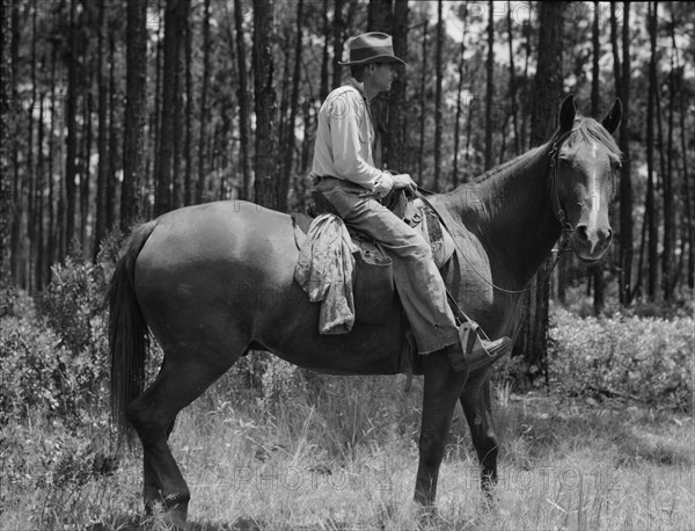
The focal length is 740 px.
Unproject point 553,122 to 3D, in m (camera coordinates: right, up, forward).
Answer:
(2.51, 1.75, 9.00)

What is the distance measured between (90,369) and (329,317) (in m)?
3.08

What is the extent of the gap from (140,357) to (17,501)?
1.30 meters

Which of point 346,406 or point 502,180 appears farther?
point 346,406

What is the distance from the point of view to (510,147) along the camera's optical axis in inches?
1330

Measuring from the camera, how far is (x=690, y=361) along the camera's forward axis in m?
9.85

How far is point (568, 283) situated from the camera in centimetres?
2402

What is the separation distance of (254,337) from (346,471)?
1.80 metres

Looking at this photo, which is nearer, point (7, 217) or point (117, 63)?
point (7, 217)

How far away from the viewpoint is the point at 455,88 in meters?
36.5

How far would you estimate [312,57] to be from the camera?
3253 cm

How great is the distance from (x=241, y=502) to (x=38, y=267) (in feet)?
101

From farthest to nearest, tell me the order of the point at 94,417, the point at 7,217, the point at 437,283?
the point at 7,217 > the point at 94,417 > the point at 437,283

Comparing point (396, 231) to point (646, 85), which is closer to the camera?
point (396, 231)

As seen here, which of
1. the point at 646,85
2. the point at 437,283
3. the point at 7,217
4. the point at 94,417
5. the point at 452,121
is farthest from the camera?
the point at 452,121

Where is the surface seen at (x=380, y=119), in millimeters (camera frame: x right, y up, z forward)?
(456, 2010, 10195)

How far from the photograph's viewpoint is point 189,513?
5.28 m

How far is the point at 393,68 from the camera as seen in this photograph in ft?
17.3

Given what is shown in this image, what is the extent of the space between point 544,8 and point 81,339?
274 inches

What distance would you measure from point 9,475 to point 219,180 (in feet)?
119

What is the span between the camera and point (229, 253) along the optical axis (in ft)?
15.4

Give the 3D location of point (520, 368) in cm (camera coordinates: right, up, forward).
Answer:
(217, -128, 923)

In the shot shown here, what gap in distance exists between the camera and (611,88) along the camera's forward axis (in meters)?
28.9
